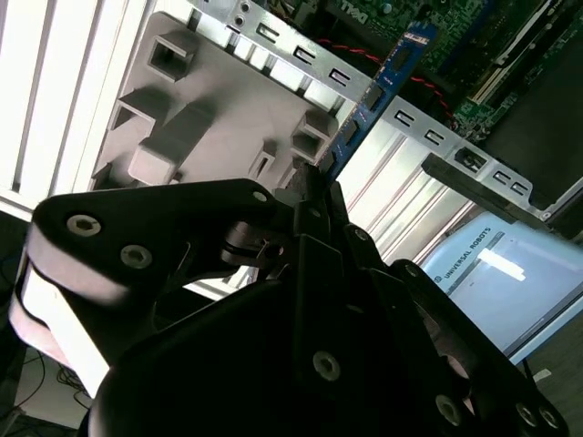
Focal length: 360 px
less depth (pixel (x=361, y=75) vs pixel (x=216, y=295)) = pixel (x=361, y=75)
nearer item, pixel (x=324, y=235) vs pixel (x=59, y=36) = pixel (x=324, y=235)
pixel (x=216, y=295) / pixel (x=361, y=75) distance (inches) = 15.5
